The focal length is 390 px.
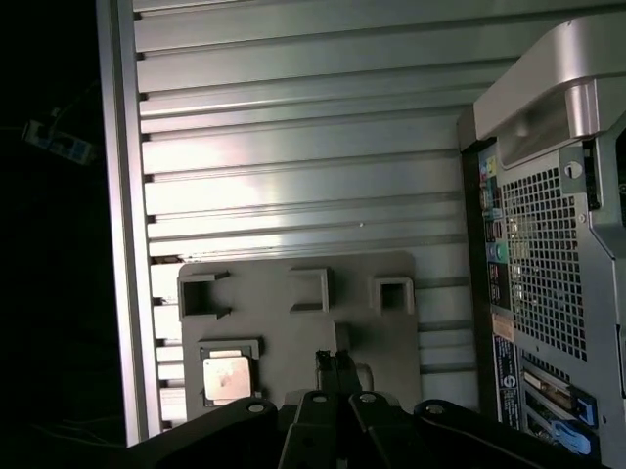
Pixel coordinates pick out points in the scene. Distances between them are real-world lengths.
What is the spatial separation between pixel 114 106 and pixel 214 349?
252 millimetres

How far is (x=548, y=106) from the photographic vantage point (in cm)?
21.7

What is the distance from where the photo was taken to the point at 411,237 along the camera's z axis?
35.7cm

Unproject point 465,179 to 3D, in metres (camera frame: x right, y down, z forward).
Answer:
(0.134, -0.055, 0.337)

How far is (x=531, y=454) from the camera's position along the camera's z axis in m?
0.082

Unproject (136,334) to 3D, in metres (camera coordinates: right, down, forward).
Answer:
(-0.170, 0.090, 0.375)

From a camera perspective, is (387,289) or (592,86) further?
(387,289)

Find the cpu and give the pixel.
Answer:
(224, 375)

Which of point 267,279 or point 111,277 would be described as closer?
point 267,279

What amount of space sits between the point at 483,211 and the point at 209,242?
0.248 metres

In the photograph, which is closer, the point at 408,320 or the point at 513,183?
the point at 513,183

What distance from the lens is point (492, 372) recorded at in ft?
1.101

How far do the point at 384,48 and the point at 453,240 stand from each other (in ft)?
0.620

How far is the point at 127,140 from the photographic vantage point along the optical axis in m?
0.374

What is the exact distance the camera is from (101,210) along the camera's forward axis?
1220 mm

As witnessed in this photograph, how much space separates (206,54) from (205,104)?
0.157 ft

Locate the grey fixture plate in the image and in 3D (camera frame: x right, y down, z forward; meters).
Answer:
(284,343), at (-0.025, 0.094, 0.358)

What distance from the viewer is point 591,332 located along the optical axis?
204 mm

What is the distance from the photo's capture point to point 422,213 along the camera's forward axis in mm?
356
